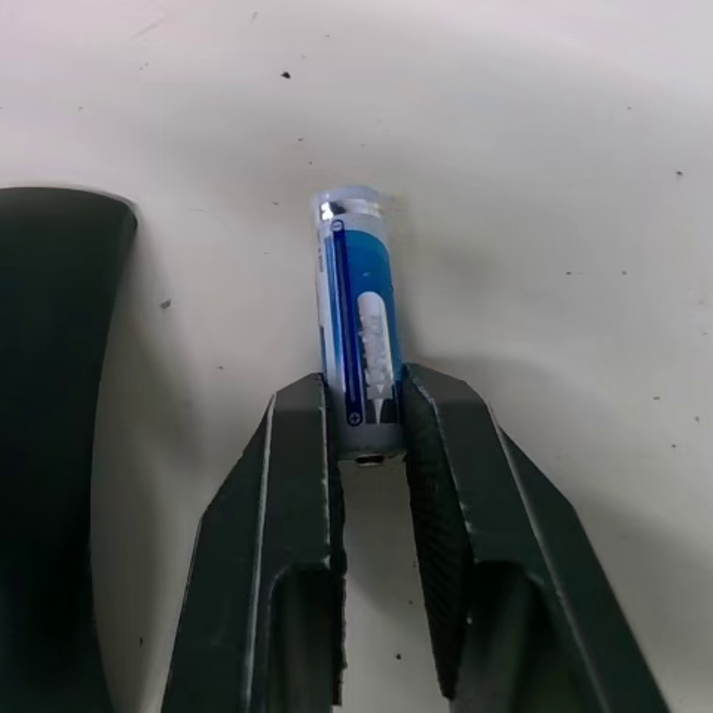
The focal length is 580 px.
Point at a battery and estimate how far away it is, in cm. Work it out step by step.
Pixel: (354, 275)
Edge pixels: (319, 328), (396, 321)
Size in the image = sqrt((396 - 319)^2 + (328 - 321)^2) = 77 px
Actual size: about 1.3 cm
Distance from the camera = focal length * actual size / size in the image = 580 * 1.3 / 77 = 9.8 cm
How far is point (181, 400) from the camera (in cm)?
10.6
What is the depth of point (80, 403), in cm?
9.0
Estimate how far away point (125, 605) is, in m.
0.092
